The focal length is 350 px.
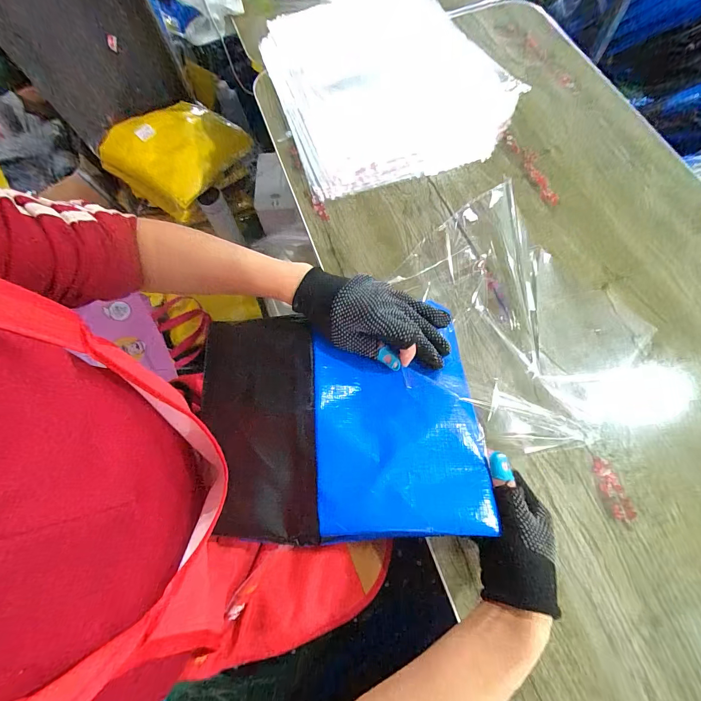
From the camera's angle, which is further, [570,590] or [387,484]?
[570,590]

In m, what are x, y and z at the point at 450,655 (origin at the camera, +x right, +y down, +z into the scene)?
(0.079, 0.241, 0.273)

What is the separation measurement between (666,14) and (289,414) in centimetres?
164.6

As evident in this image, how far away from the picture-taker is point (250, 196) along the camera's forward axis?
3.384ft

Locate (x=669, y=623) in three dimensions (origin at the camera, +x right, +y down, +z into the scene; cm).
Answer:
(32.1, 27.4, 34.8)

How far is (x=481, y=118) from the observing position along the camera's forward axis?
0.677m

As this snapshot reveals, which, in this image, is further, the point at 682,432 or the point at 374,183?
the point at 374,183

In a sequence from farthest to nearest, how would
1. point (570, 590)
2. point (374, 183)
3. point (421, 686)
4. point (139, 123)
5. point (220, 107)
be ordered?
point (220, 107), point (139, 123), point (374, 183), point (570, 590), point (421, 686)

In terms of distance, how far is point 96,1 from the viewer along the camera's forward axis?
69.9cm

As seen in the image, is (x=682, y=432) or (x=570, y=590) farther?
(x=682, y=432)

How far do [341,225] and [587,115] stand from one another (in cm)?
48.9

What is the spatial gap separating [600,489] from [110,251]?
57.1cm

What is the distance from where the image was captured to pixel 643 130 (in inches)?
22.89

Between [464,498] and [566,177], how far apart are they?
20.95 inches

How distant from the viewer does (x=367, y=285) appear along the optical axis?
0.349 metres

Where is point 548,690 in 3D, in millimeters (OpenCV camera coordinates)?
(191, 327, 333)

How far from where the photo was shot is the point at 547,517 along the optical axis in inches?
12.56

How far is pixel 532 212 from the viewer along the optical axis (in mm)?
530

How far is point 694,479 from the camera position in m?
0.391

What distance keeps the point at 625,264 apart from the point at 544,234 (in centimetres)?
11.5

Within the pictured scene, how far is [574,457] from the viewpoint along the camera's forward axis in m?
0.403

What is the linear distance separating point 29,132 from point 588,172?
58.32 inches

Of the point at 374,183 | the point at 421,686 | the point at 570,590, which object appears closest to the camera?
the point at 421,686
